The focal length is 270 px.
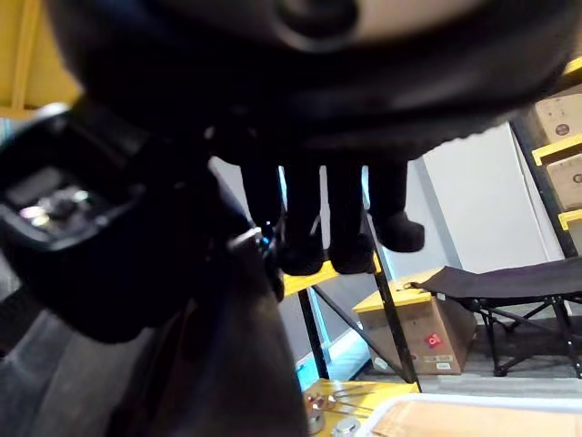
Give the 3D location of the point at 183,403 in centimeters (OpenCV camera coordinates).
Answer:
(-2.6, 4.0, 6.1)

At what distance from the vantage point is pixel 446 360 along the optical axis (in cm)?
148.6

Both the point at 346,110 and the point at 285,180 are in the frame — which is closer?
the point at 346,110

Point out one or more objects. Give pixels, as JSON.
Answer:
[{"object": "bright wall", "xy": [473, 199]}]

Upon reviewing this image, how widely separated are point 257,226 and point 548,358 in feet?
5.718

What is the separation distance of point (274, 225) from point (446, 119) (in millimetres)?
64

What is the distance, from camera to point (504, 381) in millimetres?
1202

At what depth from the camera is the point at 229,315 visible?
2.73 inches

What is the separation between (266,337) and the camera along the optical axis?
7.4 cm

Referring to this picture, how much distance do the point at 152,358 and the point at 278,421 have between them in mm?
36

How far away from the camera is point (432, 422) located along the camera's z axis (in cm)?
33.2

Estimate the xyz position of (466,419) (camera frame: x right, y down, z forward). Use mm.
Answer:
(198, 230, 323)

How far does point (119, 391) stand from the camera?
2.26 inches

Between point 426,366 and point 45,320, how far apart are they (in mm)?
1873

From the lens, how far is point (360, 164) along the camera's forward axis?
0.265 feet

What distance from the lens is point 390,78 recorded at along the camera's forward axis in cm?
4.8

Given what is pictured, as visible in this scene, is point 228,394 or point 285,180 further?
point 285,180

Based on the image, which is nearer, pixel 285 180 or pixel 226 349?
pixel 226 349
